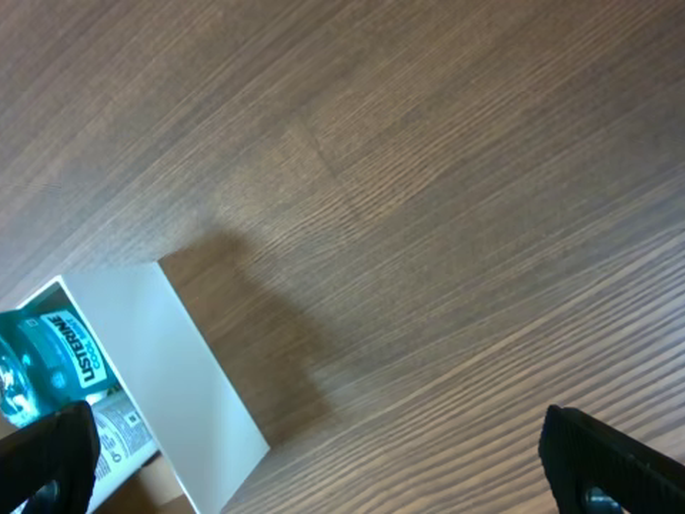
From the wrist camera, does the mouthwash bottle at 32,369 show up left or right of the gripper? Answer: left
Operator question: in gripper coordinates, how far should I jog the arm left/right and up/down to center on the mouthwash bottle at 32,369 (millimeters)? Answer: 177 to the left, then 102 down
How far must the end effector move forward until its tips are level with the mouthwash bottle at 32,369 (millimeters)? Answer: 145
